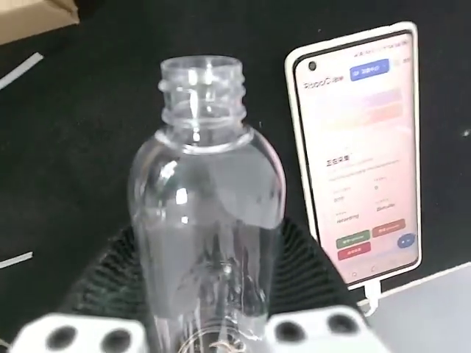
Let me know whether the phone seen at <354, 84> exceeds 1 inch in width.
yes
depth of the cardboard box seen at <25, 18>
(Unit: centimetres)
~12.3 centimetres
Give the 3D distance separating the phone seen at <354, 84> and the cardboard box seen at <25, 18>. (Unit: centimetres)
~15.7 centimetres
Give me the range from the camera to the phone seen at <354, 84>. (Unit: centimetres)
~18.5 centimetres
